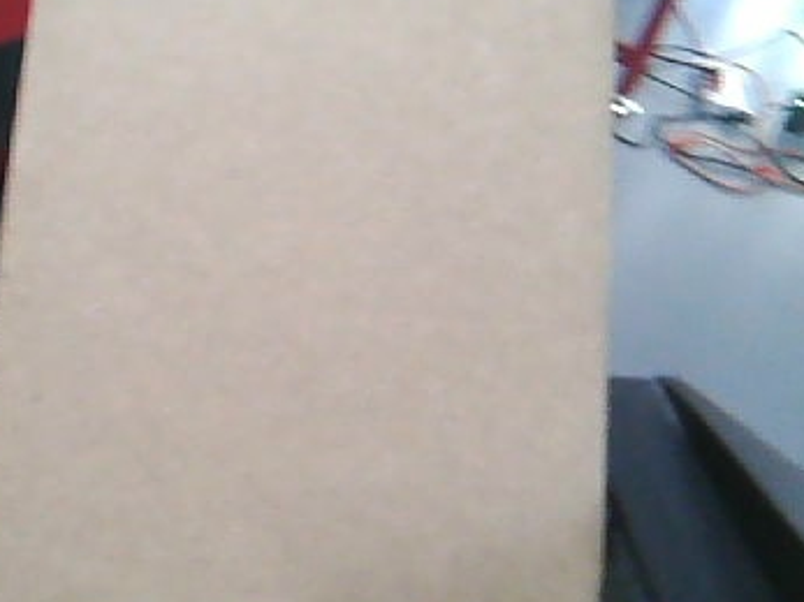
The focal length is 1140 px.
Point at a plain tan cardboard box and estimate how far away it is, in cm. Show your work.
Position in the image: (286, 503)
Endpoints: (15, 178), (606, 193)
Apparent span = sqrt((606 - 15)**2 + (193 - 178)**2) = 591 px
True span ~ 4.5 cm
Distance from the camera = focal length * true span / apparent span = 1140 * 4.5 / 591 = 8.7 cm
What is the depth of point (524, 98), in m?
0.09
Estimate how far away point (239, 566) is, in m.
0.08
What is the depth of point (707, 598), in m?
0.08
